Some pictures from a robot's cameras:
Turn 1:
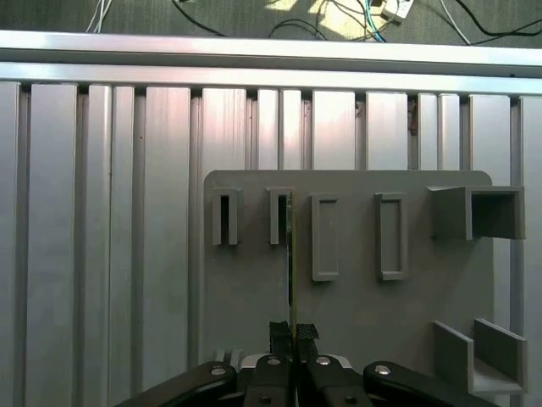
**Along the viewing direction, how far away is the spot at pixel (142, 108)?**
~243mm

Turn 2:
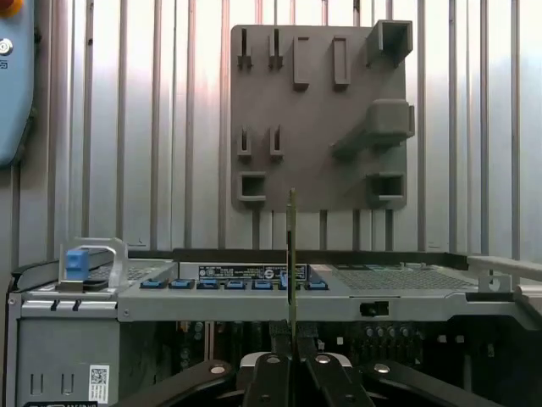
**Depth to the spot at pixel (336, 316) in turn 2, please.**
~225mm

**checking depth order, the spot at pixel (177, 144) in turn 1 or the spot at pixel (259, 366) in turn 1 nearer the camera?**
the spot at pixel (259, 366) in turn 1

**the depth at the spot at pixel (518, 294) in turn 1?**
~248mm

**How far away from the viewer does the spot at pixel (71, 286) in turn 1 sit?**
~231mm

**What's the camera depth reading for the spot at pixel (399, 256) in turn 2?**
~380mm

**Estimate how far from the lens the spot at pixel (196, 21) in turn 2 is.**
~397mm

